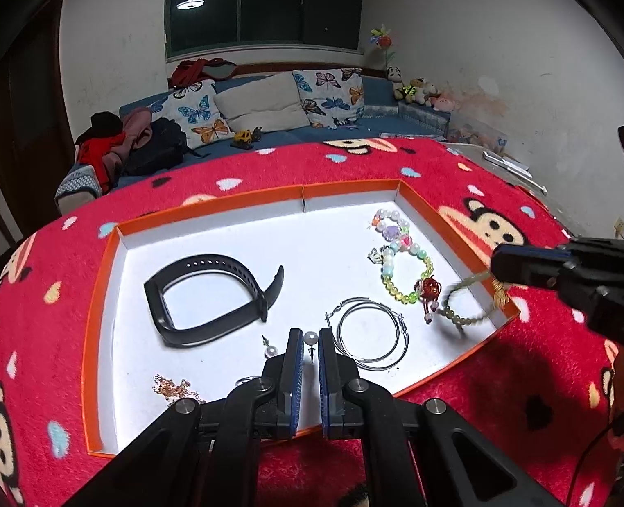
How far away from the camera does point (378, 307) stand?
176 mm

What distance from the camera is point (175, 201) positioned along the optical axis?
0.27 m

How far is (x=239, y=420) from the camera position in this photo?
0.06m

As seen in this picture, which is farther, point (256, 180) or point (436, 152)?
point (436, 152)

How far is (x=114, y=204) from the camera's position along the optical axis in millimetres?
267

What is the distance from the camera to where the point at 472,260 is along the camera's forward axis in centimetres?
19.0

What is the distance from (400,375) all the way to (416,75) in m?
2.56

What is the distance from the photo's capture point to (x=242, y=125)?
4.560 feet

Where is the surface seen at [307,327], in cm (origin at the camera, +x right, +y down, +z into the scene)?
(-0.3, 4.8, 16.1)

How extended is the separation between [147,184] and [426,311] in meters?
0.38

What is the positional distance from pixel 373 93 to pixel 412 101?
0.35 metres

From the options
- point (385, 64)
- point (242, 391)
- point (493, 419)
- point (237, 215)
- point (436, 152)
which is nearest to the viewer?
point (242, 391)

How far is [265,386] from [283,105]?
178.7 centimetres

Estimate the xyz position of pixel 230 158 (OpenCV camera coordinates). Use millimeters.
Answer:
(-123, -145, 350)

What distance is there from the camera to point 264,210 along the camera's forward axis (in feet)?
0.76

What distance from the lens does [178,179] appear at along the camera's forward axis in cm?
30.7

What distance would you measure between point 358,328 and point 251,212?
141mm

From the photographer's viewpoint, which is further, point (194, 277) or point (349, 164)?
point (349, 164)

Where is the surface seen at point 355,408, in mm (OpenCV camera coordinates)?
(14, 50, 69)

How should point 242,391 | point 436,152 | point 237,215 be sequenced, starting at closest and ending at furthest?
point 242,391 < point 237,215 < point 436,152

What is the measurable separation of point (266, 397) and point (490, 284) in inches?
7.63

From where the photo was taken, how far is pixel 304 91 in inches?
59.43
